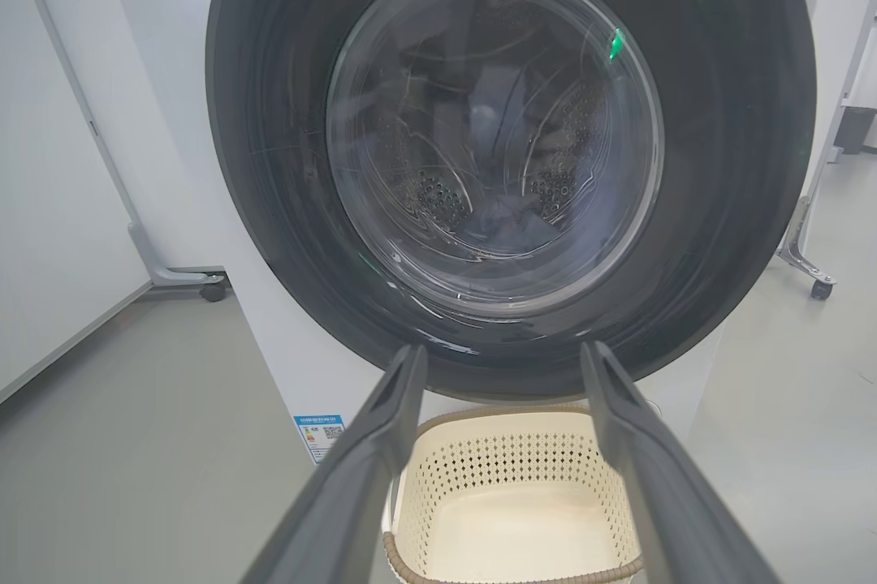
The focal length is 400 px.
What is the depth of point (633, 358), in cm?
37.1
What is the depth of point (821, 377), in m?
0.857
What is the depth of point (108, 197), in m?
0.784
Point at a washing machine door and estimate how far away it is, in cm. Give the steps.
Position in the image: (730, 203)
Edge pixels: (233, 200), (796, 200)
Size in the image = 796 - 233 = 563 px
True size ~ 43.5 cm
Depth = focal length * true size / size in the image = 400 * 43.5 / 563 = 30.9 cm
